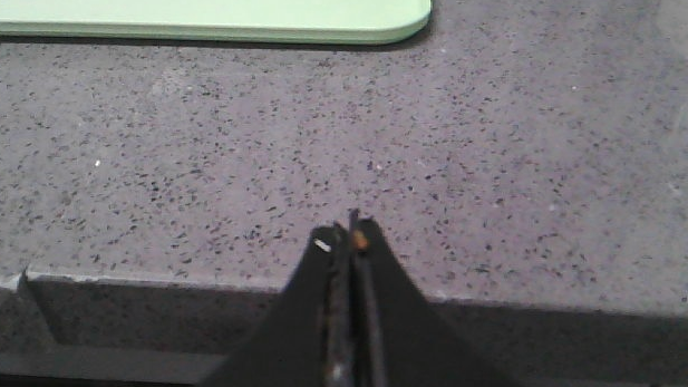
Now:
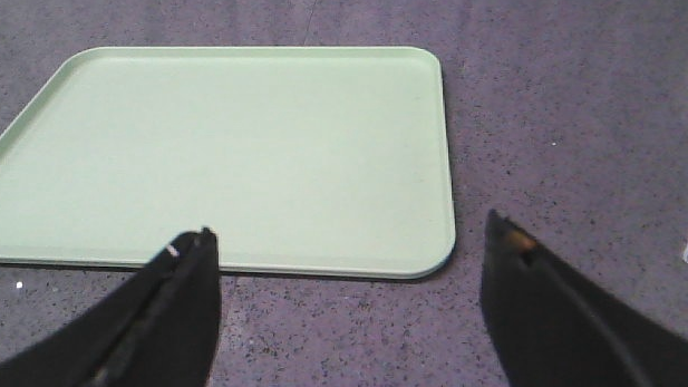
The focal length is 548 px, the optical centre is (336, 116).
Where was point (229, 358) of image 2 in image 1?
[160, 99]
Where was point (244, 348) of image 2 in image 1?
[180, 92]
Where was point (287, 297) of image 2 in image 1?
[235, 60]
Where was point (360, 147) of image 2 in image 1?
out of view
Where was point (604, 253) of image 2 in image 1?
[597, 32]
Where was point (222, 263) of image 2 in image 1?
[162, 34]
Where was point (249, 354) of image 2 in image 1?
[185, 96]
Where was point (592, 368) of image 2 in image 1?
on the gripper
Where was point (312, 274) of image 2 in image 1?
[267, 45]
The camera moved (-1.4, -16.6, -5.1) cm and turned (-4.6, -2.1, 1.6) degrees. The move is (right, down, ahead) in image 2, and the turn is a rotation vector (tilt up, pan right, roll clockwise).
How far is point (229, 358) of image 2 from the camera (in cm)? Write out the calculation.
Same point in image 1: (160, 99)
Lens distortion: small
With the camera's turn undone = (160, 99) rotated by (4.6, 2.1, -1.6) degrees = (180, 60)
Parallax in y = 60 - 358 = -298 px
Pixels from centre = 60 - 116 = -56 px
Depth = (focal length * move down - pixels from centre * move ahead) / parallax = (548 * (-16.6) - (-56) * (-5.1)) / (-298) = (-9096.8 - 285.6) / (-298) = -9382.4 / (-298) = 31.5 cm
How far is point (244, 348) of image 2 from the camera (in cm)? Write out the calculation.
Same point in image 1: (180, 92)
Lens distortion: small
With the camera's turn undone = (180, 92) rotated by (4.6, 2.1, -1.6) degrees = (199, 52)
Parallax in y = 52 - 348 = -296 px
Pixels from centre = 52 - 116 = -64 px
Depth = (focal length * move down - pixels from centre * move ahead) / parallax = (548 * (-16.6) - (-64) * (-5.1)) / (-296) = (-9096.8 - 326.4) / (-296) = -9423.2 / (-296) = 31.8 cm
